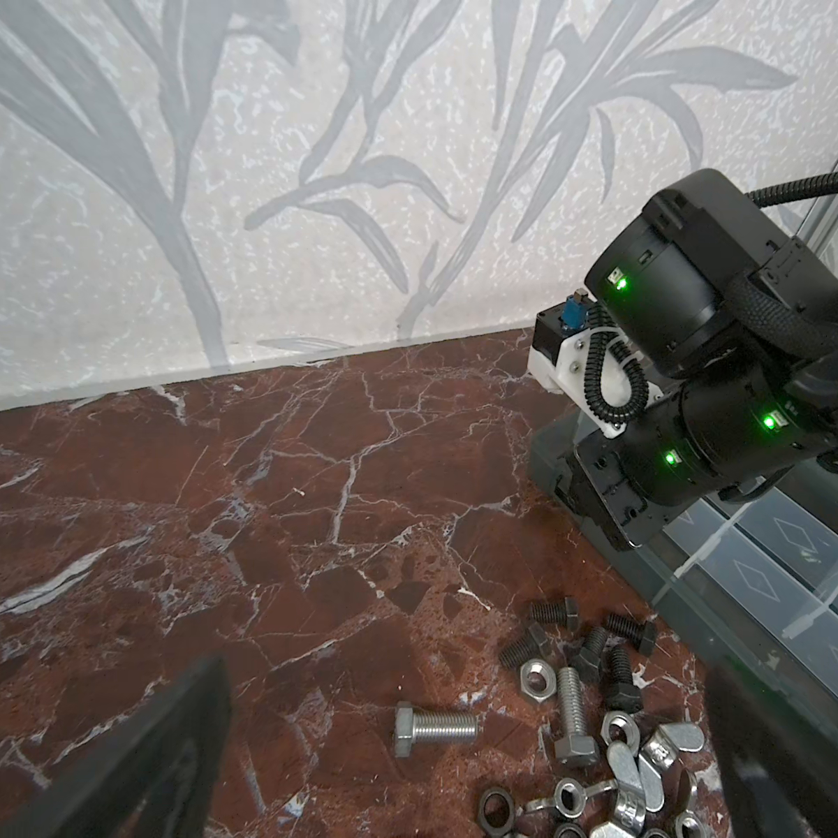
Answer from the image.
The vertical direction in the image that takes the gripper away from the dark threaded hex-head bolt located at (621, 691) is up.
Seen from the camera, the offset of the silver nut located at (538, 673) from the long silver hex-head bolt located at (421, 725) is 7.6 centimetres right, 1.3 centimetres up and 3.4 centimetres forward.
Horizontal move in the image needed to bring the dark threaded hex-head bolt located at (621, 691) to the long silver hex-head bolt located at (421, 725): left.
